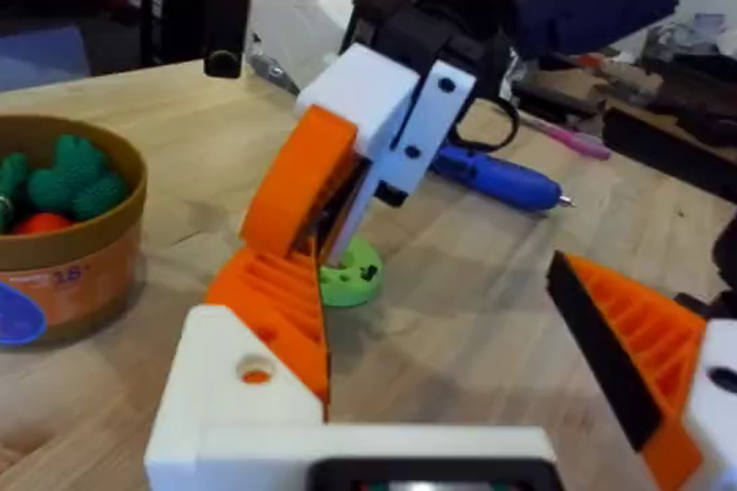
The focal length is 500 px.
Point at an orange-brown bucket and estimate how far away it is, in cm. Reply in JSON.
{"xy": [67, 268], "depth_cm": 27.7}
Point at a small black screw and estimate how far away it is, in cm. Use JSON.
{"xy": [446, 83], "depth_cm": 20.5}
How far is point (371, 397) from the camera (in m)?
0.35
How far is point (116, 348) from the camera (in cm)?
32.9
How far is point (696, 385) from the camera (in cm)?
10.7
